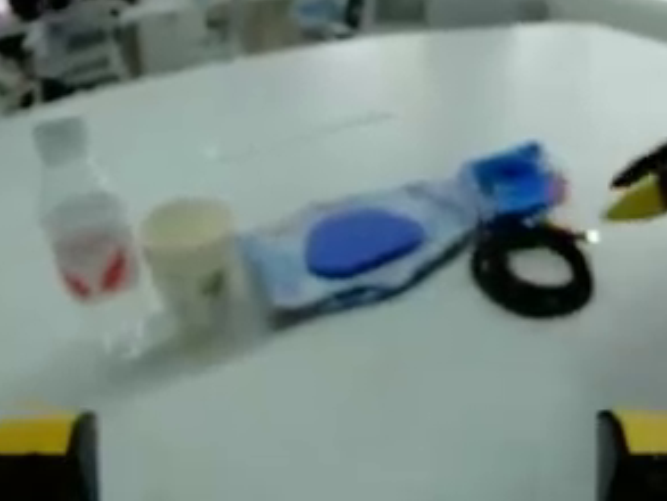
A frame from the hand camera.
In a mirror-image copy of this photo, is the blue disc to the right or left of the cup?
A. right
B. left
B
After spinning the image half a turn, is the cup on the left-hand side?
A. yes
B. no
B
